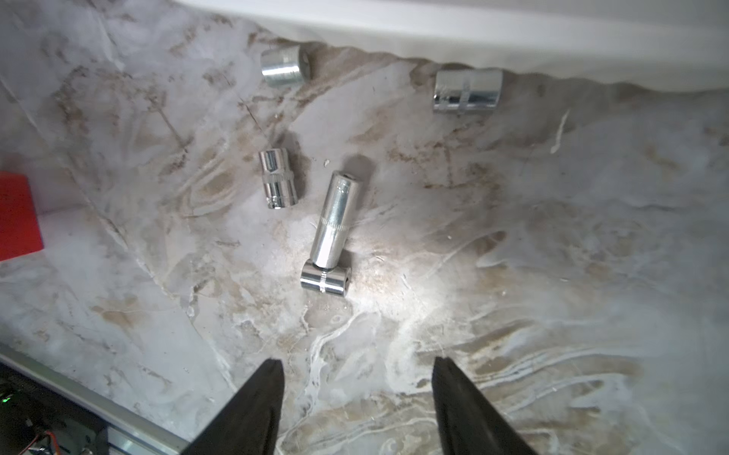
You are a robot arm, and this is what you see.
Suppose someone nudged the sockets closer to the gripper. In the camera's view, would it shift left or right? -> right
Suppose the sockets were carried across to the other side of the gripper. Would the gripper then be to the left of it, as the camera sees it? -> yes
